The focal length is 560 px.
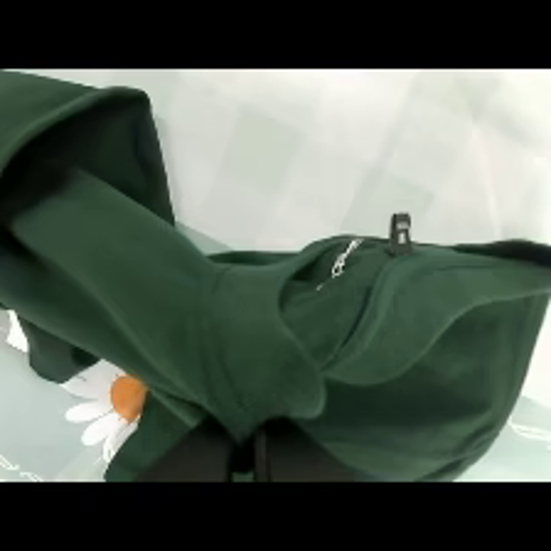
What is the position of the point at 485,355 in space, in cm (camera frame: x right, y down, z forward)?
(13.7, 2.7, 31.3)

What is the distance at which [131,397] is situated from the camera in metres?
0.422

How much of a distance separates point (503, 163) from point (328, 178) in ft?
0.302

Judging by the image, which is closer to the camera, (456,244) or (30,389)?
(456,244)

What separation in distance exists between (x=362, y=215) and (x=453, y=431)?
0.435 feet

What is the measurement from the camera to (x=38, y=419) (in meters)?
0.453

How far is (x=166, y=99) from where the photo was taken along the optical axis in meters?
0.336

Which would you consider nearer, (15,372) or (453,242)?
(453,242)

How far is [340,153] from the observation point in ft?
1.049

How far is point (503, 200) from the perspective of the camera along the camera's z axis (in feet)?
1.001

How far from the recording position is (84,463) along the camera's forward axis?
0.456m

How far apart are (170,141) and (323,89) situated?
0.315 ft

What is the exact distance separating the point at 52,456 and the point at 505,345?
0.348m

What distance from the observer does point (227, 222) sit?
0.352 m

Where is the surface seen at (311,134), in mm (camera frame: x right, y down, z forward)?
(41, -98, 320)

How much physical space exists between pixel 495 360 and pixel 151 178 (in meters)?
0.225

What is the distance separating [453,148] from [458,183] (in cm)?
1.9

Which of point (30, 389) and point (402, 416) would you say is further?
point (30, 389)

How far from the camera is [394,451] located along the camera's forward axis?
0.321m

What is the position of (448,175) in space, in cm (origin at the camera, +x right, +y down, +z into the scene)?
(11.4, -7.1, 30.8)

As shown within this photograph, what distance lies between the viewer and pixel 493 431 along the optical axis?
318mm
